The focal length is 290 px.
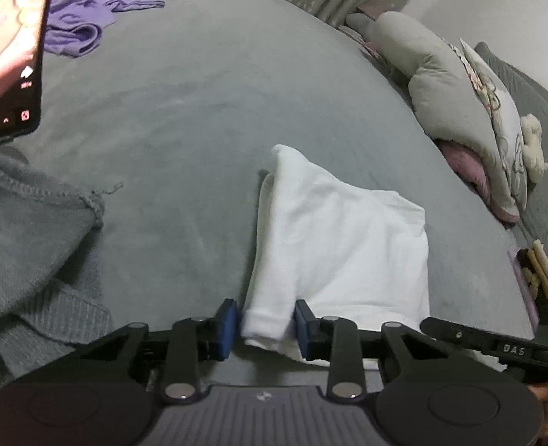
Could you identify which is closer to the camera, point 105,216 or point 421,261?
point 105,216

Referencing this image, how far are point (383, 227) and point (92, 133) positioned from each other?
0.25 m

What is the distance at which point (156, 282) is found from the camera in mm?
138

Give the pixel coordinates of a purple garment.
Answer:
(79,24)

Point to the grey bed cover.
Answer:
[178, 128]

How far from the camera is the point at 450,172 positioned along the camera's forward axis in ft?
2.18

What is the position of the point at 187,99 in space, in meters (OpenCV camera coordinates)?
(-0.078, -0.115, 0.238)

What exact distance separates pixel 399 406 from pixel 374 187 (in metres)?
0.30

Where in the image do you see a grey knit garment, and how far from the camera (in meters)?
[22, 243], 0.079 meters

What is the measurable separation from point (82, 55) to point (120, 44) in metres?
0.06

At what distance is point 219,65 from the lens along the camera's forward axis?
309 millimetres

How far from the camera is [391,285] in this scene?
8.39 inches

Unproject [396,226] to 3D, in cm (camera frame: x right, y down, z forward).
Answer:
(11.8, 0.2, 25.6)

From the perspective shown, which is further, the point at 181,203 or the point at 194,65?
the point at 194,65

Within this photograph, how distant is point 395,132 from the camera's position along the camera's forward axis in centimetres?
53.4

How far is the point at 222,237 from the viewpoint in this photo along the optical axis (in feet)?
0.58

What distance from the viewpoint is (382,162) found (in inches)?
15.35

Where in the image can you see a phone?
(0, 55)

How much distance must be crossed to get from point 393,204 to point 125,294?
25.8 cm

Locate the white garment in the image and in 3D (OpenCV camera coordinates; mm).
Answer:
[341, 238], at (49, 11, 204)

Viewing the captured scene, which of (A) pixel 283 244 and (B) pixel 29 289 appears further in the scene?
(A) pixel 283 244

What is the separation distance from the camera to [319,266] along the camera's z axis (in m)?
0.18
